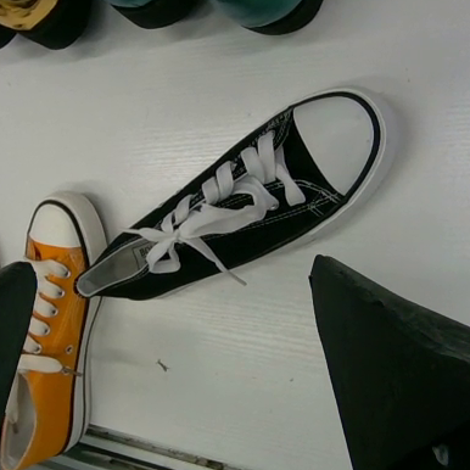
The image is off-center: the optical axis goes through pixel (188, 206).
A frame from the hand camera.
Query: what's the x/y/z offset of the black sneaker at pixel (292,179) from the fingertips in cm? camera axes: x forward, y left, z up
Result: [16.9, -7.4, 3.7]
